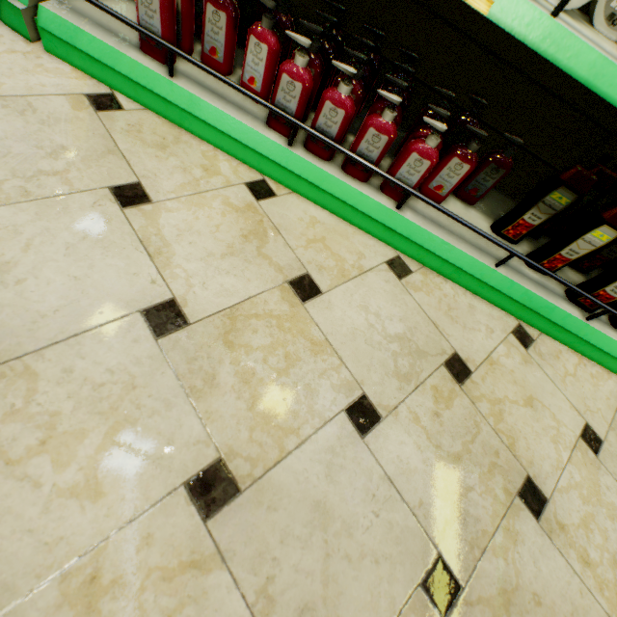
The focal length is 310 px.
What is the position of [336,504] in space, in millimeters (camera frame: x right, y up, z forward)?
(72, -495, 778)

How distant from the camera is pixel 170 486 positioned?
0.68m

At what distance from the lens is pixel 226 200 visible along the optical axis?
1103mm

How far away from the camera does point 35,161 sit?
3.01 ft

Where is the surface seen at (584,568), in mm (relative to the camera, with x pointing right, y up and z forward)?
(836, -787, 934)

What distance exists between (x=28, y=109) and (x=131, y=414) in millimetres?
1047

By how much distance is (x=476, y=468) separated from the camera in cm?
96

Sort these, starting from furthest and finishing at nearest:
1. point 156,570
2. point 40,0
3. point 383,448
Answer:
point 40,0 > point 383,448 > point 156,570

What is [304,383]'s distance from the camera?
0.89 metres

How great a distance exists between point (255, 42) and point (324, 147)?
389 mm

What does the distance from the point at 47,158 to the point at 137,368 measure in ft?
2.39

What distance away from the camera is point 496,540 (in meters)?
0.88

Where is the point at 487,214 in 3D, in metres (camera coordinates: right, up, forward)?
(0.81, 0.42, 1.39)

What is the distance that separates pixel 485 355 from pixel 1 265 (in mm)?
1537

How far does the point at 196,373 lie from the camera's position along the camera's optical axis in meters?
0.80

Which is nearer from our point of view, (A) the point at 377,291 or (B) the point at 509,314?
(A) the point at 377,291

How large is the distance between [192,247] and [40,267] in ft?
1.24

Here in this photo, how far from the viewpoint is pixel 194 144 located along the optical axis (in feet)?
3.85

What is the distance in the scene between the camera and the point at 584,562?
0.94m

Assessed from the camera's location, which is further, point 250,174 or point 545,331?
point 545,331

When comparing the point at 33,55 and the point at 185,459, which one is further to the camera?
the point at 33,55

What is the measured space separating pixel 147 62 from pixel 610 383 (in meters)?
2.28

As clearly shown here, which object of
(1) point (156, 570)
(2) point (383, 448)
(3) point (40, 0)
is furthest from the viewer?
(3) point (40, 0)
